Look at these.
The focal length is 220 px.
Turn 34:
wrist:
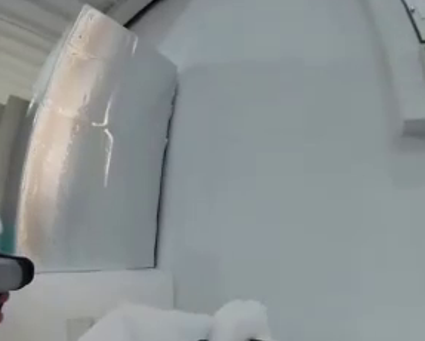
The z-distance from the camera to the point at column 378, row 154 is 36.4 cm.
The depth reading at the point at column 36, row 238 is 37.4 cm.
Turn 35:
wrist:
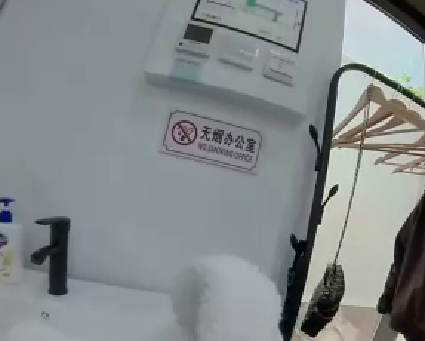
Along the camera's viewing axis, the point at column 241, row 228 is 57.2 cm out.
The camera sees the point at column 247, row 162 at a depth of 59.8 cm.
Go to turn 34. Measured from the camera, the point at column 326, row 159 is 41.9 cm away.
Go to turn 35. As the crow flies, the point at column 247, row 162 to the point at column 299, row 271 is 31.6 cm.
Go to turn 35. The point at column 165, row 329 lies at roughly 37.8 cm from the camera.
